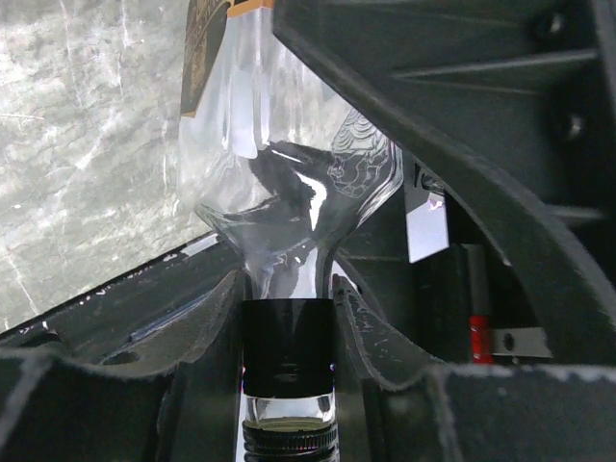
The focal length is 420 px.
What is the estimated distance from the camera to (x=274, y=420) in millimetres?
116

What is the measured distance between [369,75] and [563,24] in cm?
5.3

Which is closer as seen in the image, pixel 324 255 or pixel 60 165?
pixel 324 255

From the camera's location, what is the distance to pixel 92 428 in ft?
0.13

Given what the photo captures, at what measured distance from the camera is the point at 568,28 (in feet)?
0.34

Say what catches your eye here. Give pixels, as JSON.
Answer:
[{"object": "clear wine bottle", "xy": [279, 182]}]

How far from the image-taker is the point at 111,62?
8.80 inches

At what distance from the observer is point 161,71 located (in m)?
0.24

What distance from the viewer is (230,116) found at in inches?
4.92

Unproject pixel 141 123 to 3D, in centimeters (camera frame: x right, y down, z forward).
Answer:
(-10.1, -6.5, 25.4)

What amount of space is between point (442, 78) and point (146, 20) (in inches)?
7.38

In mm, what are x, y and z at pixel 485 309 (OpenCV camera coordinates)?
(67, 30, 156)

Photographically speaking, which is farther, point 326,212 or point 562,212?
point 326,212

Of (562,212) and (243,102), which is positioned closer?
(562,212)

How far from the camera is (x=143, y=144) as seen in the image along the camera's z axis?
26.1 centimetres

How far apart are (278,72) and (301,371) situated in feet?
0.29

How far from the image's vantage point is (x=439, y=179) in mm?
105

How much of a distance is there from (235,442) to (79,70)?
0.20 m
